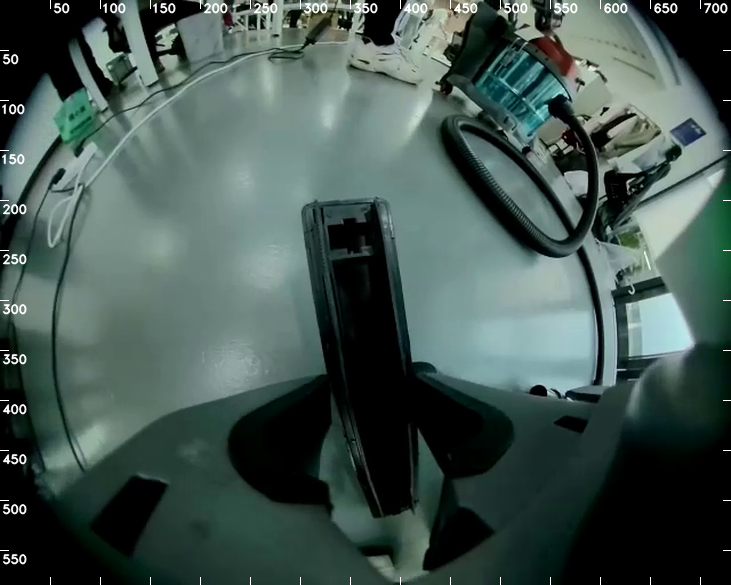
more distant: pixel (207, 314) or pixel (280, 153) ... Pixel (280, 153)
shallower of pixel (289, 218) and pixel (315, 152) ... Pixel (289, 218)
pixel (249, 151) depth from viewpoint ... 15.7 cm
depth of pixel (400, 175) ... 20.7 cm
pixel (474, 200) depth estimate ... 24.3 cm
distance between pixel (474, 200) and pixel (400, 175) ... 13.9 cm
